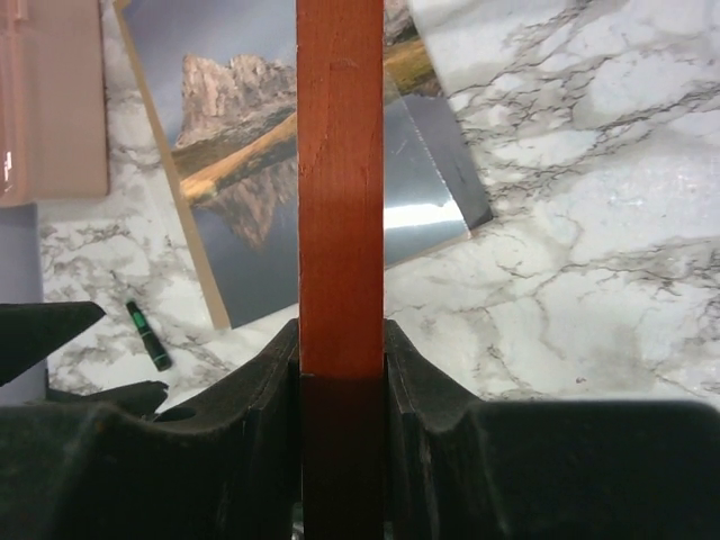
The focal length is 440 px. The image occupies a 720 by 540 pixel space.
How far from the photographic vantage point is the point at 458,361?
1.276 feet

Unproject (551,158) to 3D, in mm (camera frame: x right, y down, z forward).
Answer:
(148, -90, 345)

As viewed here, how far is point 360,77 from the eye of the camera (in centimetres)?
10.2

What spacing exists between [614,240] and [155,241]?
1.569 feet

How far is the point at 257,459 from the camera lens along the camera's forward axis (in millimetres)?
69

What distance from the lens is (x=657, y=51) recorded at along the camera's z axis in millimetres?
311

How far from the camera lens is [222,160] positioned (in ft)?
1.54

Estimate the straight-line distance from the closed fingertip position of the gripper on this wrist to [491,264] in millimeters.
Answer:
250

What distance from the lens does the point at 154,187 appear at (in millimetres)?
517

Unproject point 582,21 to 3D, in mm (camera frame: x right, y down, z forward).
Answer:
(165, -188, 328)

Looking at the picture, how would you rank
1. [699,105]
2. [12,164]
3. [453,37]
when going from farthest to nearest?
[12,164]
[453,37]
[699,105]

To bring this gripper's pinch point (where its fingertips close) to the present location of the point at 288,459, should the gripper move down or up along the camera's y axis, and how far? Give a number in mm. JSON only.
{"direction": "down", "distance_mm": 22}

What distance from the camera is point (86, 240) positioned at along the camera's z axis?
1.891 feet

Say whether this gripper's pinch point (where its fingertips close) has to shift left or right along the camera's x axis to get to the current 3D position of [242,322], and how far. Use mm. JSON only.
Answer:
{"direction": "left", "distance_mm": 125}

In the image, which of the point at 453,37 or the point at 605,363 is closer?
the point at 605,363

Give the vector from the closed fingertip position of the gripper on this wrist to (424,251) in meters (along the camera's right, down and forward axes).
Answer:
(0.061, -0.038, 0.244)

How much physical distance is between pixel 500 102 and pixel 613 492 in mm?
373

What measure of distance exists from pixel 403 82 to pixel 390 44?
35 mm

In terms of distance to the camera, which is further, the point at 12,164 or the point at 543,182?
the point at 12,164

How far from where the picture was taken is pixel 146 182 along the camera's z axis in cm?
52.2

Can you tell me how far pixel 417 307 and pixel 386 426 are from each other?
301 millimetres

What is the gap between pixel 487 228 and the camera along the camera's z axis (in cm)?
36.9

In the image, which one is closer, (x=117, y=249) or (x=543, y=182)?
(x=543, y=182)

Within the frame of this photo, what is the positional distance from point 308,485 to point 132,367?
1.771 feet

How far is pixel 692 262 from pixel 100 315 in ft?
1.33

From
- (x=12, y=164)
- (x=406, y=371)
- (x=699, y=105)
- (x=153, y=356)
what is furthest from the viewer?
(x=153, y=356)

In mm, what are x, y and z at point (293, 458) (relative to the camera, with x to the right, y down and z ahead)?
(-16, 43, 102)
